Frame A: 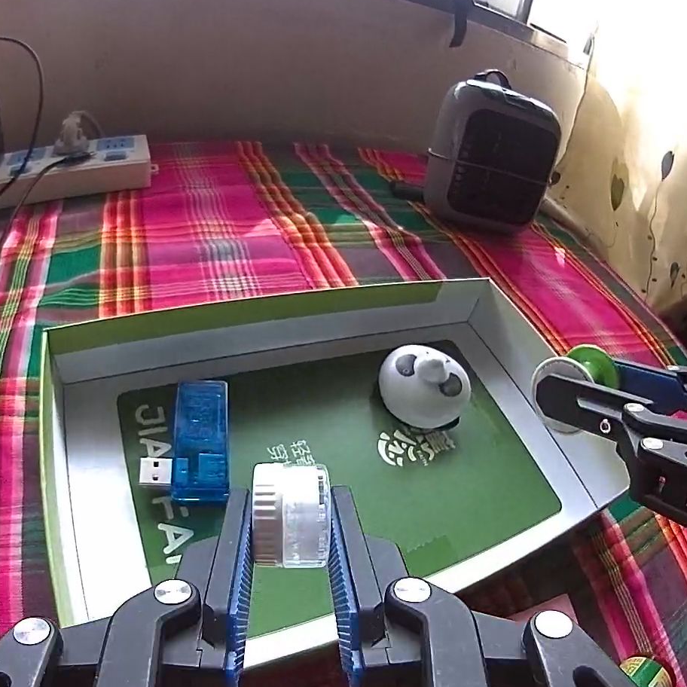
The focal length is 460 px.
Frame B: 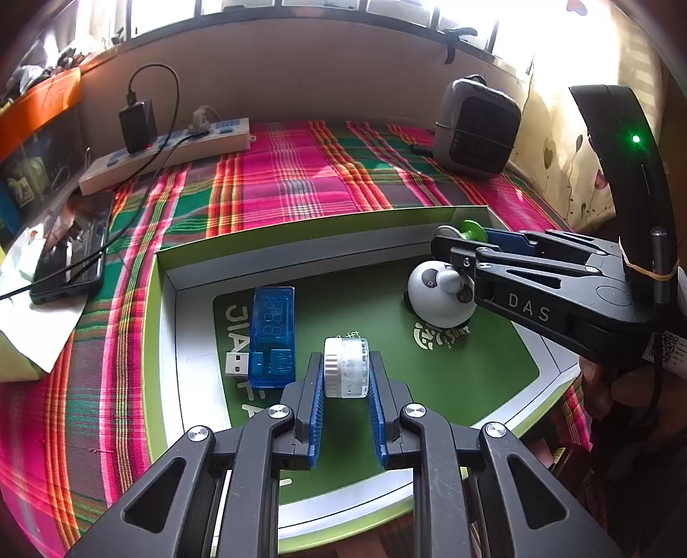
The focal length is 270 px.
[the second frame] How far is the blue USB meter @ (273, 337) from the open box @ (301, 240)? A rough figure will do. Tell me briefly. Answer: Around 62 mm, point to point.
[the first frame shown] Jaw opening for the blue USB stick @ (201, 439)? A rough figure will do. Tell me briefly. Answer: 21 mm or so.
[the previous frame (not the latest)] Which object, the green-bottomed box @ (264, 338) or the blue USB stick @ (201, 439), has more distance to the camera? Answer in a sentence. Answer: The green-bottomed box is deeper.
